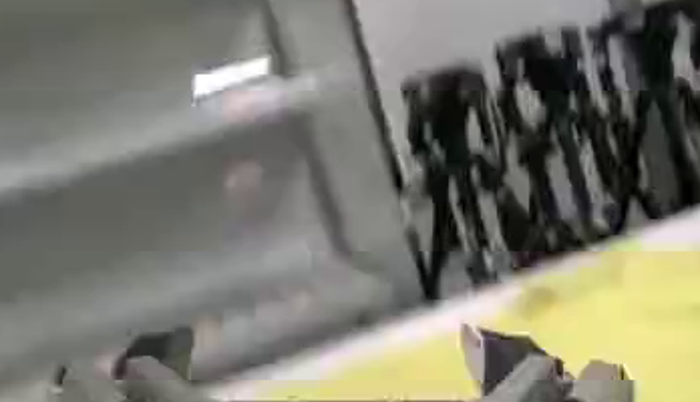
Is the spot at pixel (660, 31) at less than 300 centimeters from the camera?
yep

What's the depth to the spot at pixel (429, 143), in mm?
approx. 1395 millimeters

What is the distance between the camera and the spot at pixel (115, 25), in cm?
approx. 138.5 centimeters

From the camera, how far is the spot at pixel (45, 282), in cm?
approx. 133.7 centimeters

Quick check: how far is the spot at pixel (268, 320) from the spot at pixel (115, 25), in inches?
approx. 29.4 inches

